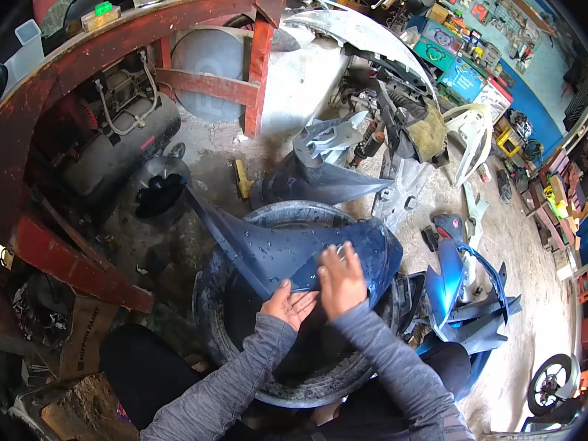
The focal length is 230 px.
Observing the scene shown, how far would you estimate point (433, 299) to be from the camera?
2.044ft

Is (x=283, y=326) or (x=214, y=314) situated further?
(x=214, y=314)

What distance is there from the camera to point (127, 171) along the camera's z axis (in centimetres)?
59.8

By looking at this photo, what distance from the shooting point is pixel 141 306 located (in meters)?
0.45

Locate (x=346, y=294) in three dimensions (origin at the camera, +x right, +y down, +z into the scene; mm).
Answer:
(85, 119, 345)

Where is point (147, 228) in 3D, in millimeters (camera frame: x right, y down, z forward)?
(-540, 26, 713)

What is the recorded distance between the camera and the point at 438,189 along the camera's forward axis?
1103 mm

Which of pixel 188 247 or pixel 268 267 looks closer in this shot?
pixel 268 267

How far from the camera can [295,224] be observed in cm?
58.8

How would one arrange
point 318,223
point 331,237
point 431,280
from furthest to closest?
point 431,280, point 318,223, point 331,237

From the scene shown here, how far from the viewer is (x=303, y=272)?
0.40 meters

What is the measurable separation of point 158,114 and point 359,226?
73.3 cm

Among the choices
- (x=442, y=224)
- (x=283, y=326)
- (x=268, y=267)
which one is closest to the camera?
(x=283, y=326)

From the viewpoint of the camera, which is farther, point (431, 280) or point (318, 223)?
point (431, 280)

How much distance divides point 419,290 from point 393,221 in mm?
290

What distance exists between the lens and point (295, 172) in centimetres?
72.8

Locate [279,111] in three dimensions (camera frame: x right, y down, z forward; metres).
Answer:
(-0.057, -0.434, 0.824)

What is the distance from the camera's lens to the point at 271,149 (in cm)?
93.3

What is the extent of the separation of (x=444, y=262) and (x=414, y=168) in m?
0.37

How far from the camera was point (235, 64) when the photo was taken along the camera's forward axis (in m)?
0.71

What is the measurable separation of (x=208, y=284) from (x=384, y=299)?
1.430 ft

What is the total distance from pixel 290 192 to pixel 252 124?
339 mm

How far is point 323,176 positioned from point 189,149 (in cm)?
60.5
